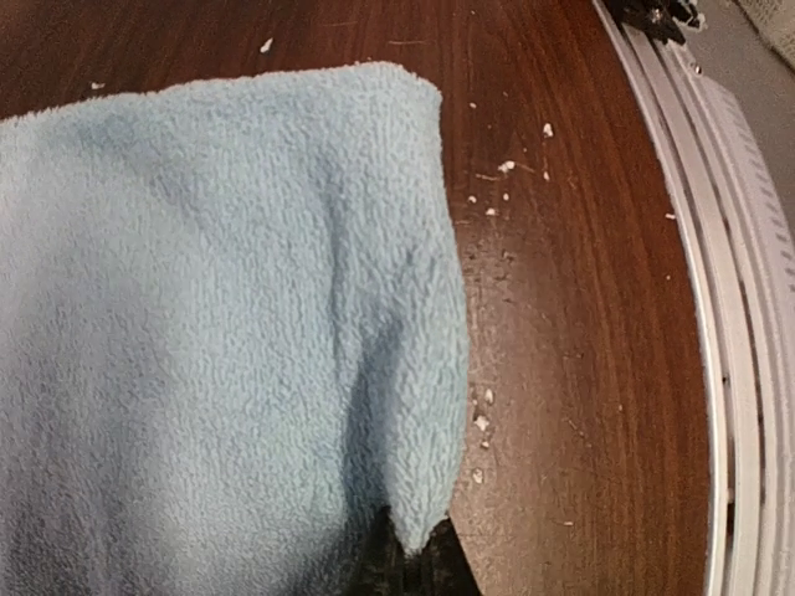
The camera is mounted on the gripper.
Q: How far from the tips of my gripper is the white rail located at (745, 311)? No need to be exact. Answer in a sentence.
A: The separation between the fingertips and the white rail located at (745, 311) measures 18 cm.
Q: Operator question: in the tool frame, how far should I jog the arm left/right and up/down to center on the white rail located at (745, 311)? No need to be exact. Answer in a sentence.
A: In gripper coordinates, pointing the fingers straight at the white rail located at (745, 311) calls for a shift of 16 cm to the right and 2 cm up.
